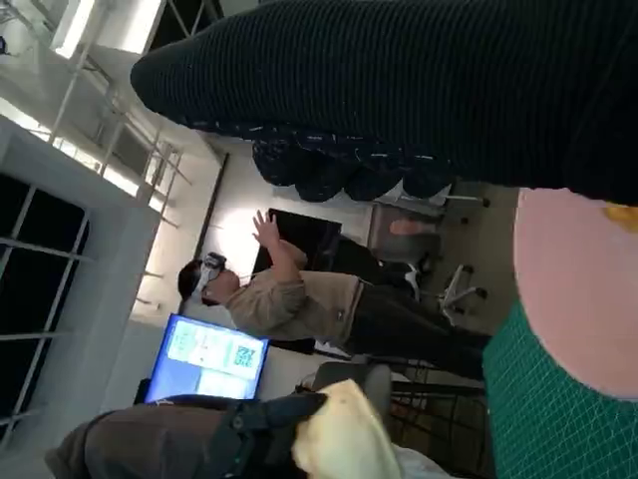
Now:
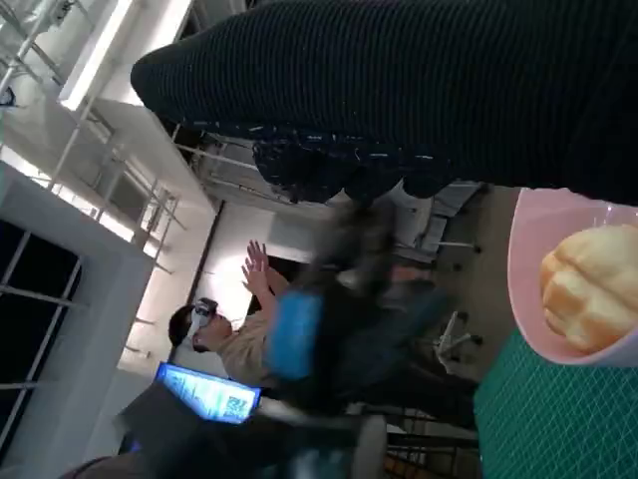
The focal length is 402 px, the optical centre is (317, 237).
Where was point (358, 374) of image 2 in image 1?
moved
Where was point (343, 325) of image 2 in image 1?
moved
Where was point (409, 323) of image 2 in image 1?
moved
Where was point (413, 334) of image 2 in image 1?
moved
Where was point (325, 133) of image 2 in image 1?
on the gripper
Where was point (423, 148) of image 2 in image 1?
on the gripper
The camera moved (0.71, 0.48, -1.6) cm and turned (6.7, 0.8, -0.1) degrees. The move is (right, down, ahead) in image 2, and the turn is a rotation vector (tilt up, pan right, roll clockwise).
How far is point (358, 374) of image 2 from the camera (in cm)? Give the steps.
In image 1: it moved, so can't triangulate
Depth ≈ 18.8 cm
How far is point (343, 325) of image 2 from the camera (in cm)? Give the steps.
In image 1: it moved, so can't triangulate
Depth ≈ 19.3 cm
